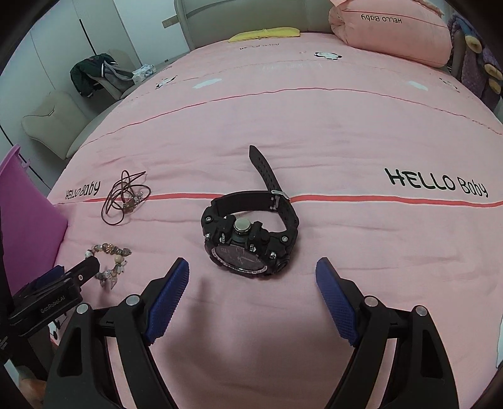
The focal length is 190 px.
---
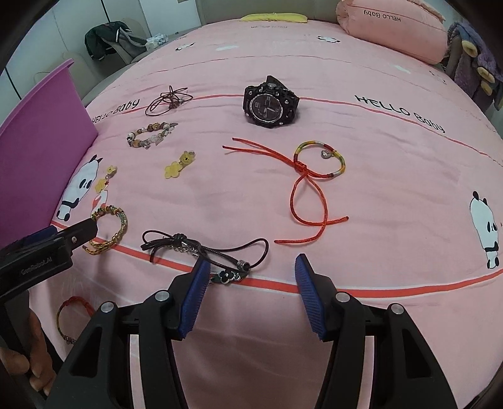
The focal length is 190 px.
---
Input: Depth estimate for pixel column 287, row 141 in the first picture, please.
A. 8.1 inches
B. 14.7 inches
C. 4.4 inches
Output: A
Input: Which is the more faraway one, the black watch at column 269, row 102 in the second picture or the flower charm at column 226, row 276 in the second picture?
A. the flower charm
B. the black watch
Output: B
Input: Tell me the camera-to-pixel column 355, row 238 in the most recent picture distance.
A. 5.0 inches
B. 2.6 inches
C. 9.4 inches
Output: A
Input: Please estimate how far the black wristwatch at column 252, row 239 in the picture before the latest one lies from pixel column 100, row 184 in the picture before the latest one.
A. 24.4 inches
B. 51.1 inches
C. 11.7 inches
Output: C
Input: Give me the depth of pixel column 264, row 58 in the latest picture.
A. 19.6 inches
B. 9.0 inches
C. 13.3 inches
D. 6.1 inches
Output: C
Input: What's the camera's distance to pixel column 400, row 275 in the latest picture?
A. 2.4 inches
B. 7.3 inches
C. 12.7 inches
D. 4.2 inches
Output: D
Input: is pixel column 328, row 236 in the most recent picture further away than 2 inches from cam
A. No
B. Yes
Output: B
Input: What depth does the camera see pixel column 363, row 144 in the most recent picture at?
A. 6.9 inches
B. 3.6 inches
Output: A
